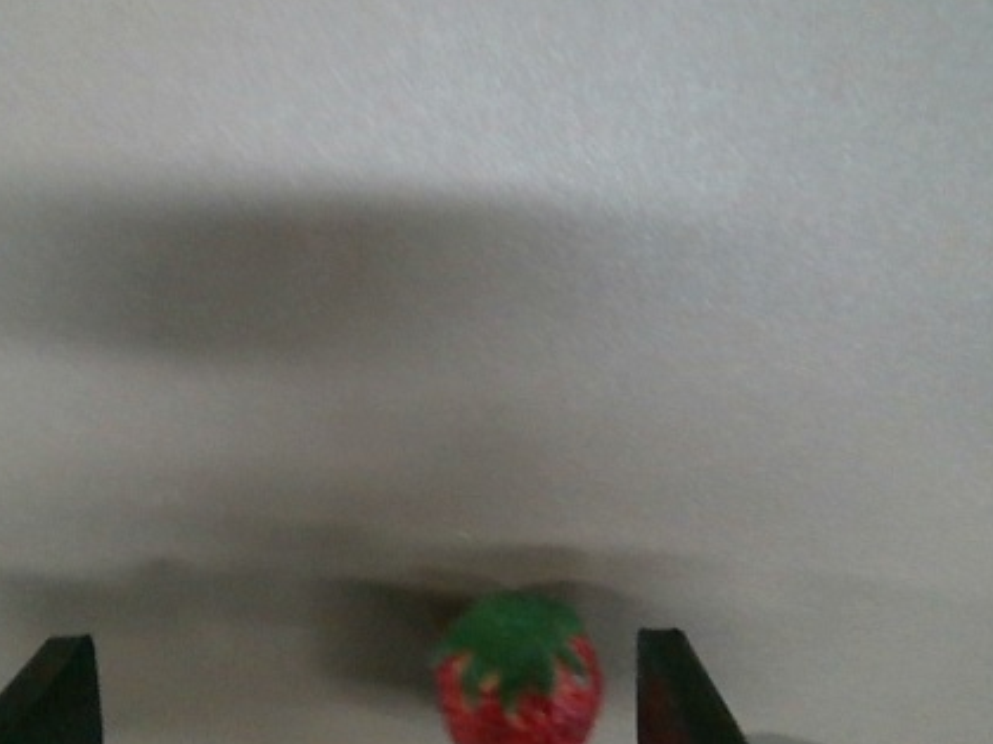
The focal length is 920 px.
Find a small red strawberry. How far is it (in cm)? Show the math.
Pixel: (515, 664)
Edges: (437, 681), (600, 681)
Apparent size = 600 - 437 = 163 px
True size ≈ 3.0 cm
Distance from the camera = focal length · true size / apparent size = 920 · 3.0 / 163 = 16.9 cm
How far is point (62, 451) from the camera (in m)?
0.175
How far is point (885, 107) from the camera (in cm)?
16.6
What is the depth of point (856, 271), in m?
0.170
